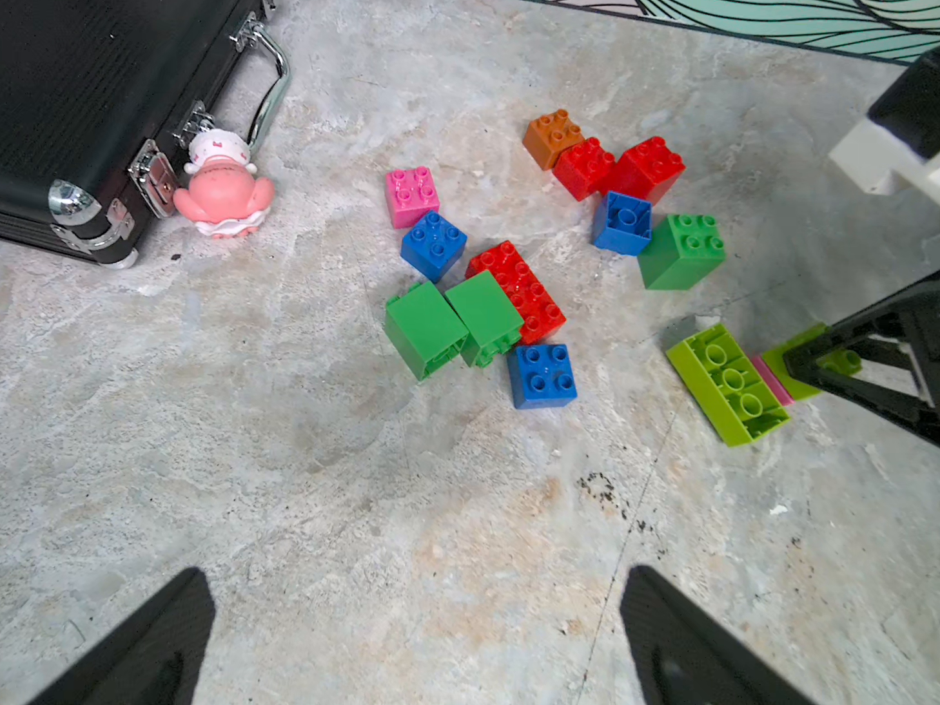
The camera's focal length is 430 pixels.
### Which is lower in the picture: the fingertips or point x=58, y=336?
The fingertips are lower in the picture.

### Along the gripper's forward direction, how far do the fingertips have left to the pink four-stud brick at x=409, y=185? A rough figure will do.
Something like 25 cm.

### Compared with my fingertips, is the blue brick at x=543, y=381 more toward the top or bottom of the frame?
The blue brick at x=543, y=381 is closer to the top edge than the fingertips.

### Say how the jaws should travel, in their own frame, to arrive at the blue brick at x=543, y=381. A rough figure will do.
The TCP reaches the blue brick at x=543, y=381 after a tool-frame translation of 7 cm to the right, 5 cm down and 15 cm forward.

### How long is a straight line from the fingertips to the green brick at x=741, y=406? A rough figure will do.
Something like 25 cm.

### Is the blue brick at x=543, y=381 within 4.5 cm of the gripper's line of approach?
No

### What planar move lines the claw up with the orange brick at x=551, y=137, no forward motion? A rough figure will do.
Go 10 cm to the right and 6 cm up.

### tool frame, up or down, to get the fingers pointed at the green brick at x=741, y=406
In the tool frame, the vertical direction toward the green brick at x=741, y=406 is down.

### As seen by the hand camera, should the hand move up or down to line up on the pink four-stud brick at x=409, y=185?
It has to go up to point at the pink four-stud brick at x=409, y=185.

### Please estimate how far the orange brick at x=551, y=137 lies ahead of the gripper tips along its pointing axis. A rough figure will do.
I'd say 29 cm.

